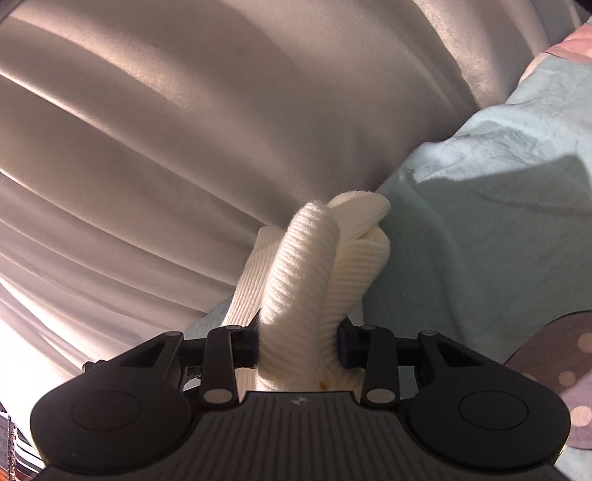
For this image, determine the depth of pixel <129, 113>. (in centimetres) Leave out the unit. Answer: 23.5
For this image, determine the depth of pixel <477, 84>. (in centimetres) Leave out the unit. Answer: 21.6
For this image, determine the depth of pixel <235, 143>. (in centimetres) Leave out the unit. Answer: 29.0
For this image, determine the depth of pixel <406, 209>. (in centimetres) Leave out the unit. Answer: 24.3
